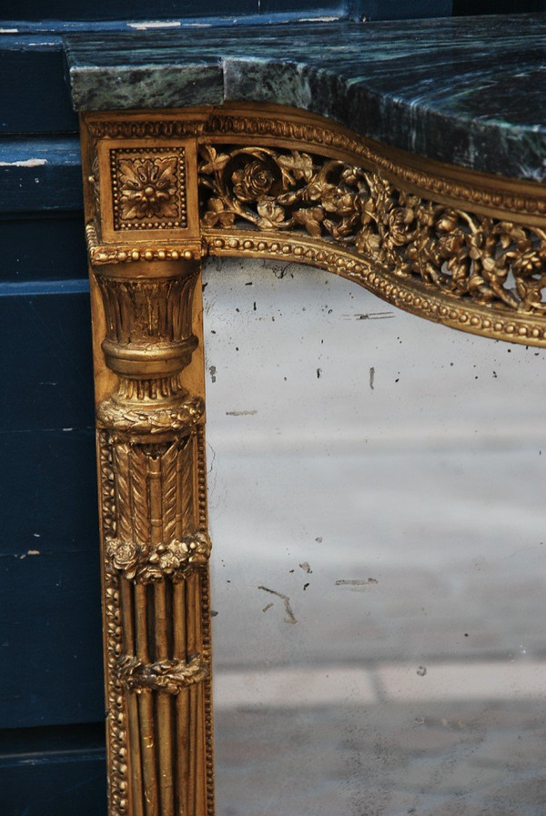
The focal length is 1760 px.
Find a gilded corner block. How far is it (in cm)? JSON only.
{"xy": [146, 190], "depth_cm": 158.4}
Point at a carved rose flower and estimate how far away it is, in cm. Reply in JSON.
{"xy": [148, 188], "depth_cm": 158.4}
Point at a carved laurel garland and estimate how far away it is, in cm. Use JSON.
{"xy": [158, 558], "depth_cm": 174.8}
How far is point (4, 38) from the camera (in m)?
1.726
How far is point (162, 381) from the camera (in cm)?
170.8
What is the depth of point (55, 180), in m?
1.717
